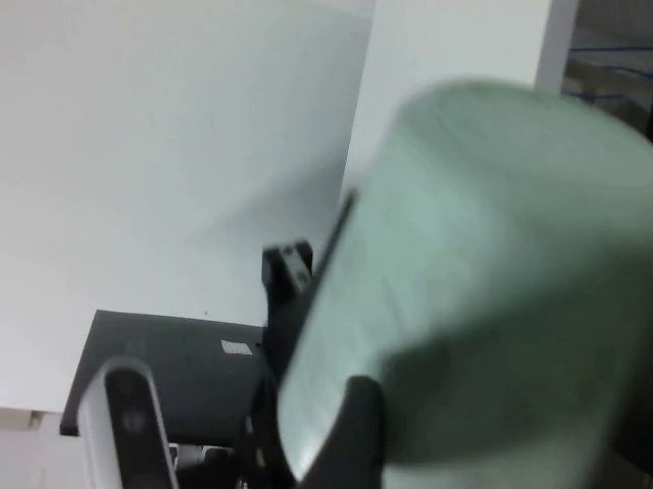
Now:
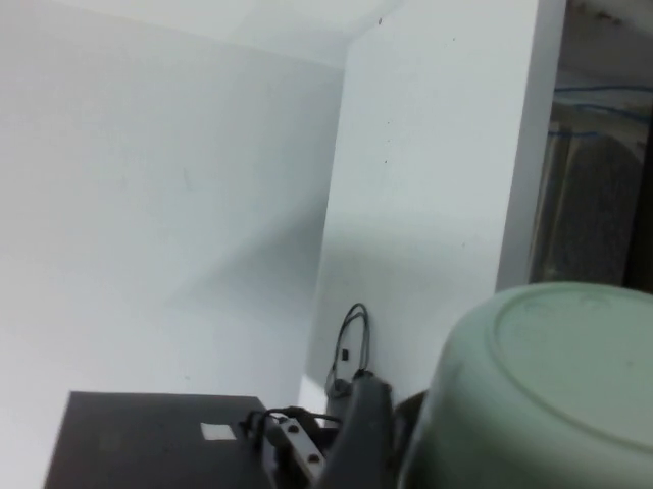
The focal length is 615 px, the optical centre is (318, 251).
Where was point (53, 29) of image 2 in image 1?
out of view
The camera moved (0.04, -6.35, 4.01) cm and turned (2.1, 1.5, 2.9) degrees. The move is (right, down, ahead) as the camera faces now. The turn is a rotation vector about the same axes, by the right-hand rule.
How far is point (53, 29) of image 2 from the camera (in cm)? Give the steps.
Same point in image 1: out of view, so can't triangulate
Depth: about 112.0 cm
